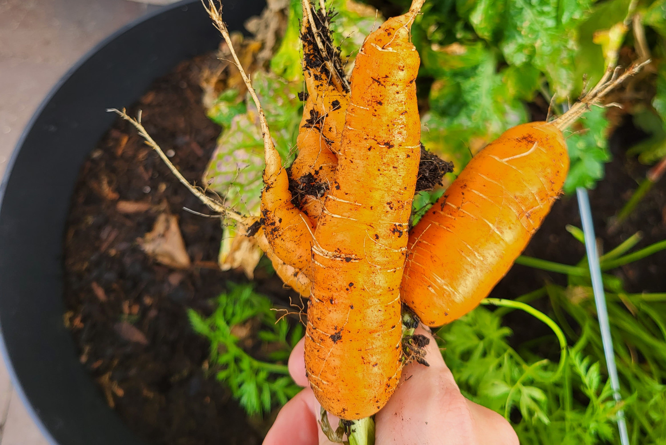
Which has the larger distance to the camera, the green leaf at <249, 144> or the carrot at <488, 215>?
The farther one is the green leaf.

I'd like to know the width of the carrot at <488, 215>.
About 3 cm.

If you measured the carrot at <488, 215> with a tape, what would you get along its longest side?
10 cm, roughly.

